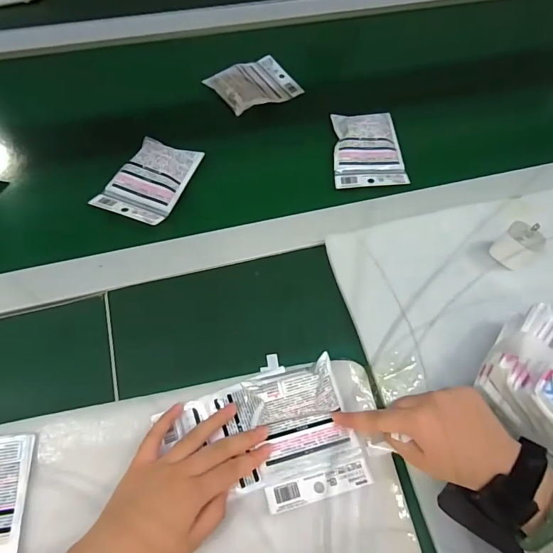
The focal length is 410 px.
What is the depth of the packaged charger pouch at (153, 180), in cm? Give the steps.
Edges: (88, 203), (204, 153)
True size ≈ 16.5 cm
Size in pixels = √((204 - 88)² + (203 - 153)²) = 126 px
Depth = focal length × true size / size in pixels = 410 × 16.5 / 126 = 53.7 cm
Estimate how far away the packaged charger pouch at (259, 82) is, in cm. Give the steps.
Edges: (202, 81), (304, 91)
True size ≈ 16.0 cm
Size in pixels = √((304 - 202)² + (91 - 81)²) = 102 px
Depth = focal length × true size / size in pixels = 410 × 16.0 / 102 = 64.3 cm
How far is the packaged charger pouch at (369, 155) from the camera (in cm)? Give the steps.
Edges: (334, 179), (409, 179)
True size ≈ 10.7 cm
Size in pixels = 409 - 334 = 75 px
Depth = focal length × true size / size in pixels = 410 × 10.7 / 75 = 58.5 cm
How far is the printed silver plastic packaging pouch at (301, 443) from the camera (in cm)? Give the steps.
Edges: (270, 368), (311, 503)
True size ≈ 13.2 cm
Size in pixels = √((311 - 270)² + (503 - 368)²) = 141 px
Depth = focal length × true size / size in pixels = 410 × 13.2 / 141 = 38.4 cm
